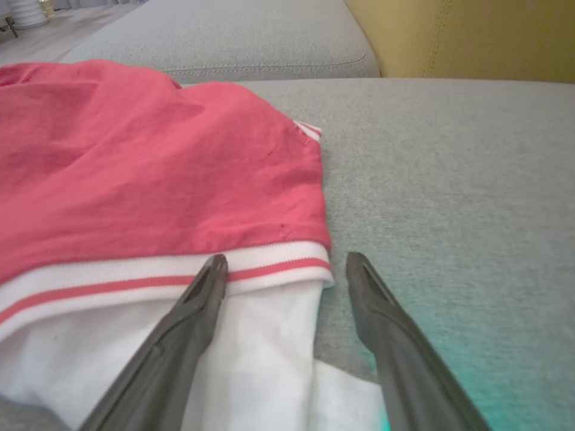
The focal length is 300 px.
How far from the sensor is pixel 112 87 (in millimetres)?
193

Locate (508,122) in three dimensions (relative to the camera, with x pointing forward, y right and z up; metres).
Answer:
(0.201, 0.148, 0.062)

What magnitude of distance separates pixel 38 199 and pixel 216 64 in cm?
38.8

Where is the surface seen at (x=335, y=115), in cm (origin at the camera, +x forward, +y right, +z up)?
(20.8, 3.3, 6.8)

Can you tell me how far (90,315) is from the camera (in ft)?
0.29

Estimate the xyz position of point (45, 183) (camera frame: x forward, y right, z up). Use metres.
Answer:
(0.134, -0.113, 0.015)

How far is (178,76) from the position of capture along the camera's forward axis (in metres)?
0.45

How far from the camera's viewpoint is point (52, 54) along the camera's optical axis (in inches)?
71.08

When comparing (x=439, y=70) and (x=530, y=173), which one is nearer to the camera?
(x=530, y=173)

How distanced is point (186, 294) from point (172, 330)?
0.046 ft

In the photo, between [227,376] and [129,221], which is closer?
[227,376]

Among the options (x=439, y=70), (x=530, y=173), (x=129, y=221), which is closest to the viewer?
(x=129, y=221)

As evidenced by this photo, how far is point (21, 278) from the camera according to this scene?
0.287 feet

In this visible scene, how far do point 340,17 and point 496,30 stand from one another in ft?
1.01

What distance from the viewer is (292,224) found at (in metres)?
0.12

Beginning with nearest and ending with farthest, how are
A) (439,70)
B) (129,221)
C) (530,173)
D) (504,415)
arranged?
(504,415), (129,221), (530,173), (439,70)

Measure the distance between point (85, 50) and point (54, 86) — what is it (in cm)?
40.0

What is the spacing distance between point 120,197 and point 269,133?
0.07 m

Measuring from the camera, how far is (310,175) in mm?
141

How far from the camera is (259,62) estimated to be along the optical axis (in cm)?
44.5

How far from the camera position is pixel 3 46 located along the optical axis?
2075mm

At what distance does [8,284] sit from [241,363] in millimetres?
77

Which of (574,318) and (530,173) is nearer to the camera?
(574,318)
